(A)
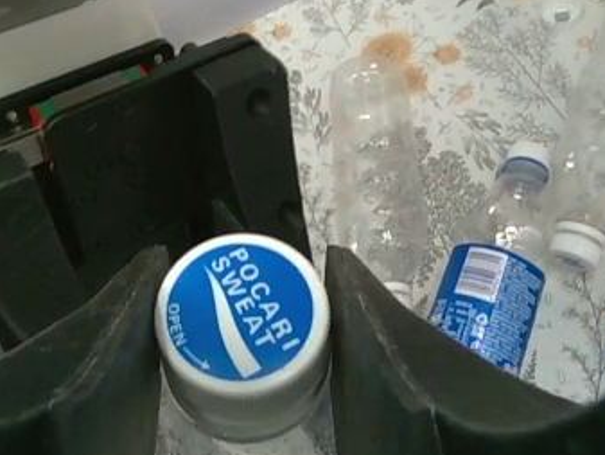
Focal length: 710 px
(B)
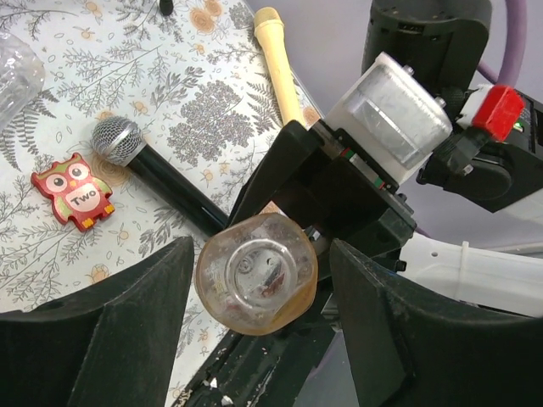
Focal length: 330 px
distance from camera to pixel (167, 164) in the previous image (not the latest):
184 mm.
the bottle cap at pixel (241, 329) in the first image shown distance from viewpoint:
116 mm.
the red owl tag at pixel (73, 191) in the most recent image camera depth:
321 mm.
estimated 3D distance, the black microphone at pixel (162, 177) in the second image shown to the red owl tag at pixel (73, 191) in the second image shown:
87 mm.
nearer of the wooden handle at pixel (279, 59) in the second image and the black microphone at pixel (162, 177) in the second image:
The black microphone.
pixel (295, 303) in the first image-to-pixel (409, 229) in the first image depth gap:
406 mm.
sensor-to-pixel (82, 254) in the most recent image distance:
330 mm.
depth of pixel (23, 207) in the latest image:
309 mm.
